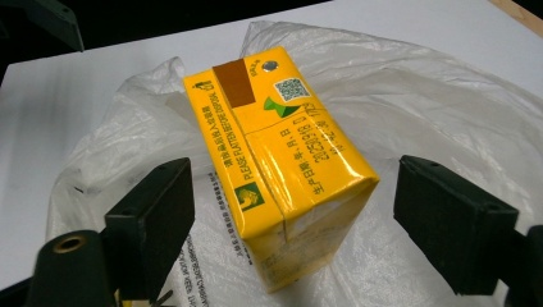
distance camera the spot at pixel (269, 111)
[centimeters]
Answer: Its depth is about 8.6 cm.
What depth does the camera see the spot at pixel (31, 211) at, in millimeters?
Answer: Roughly 191 mm from the viewpoint.
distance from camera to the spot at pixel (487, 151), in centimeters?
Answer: Roughly 13.3 cm.
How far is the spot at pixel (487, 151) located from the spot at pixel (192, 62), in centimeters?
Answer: Best guess: 24.4 cm.
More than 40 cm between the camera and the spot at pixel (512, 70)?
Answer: no
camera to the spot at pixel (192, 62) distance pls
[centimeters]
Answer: Its depth is about 27.1 cm.
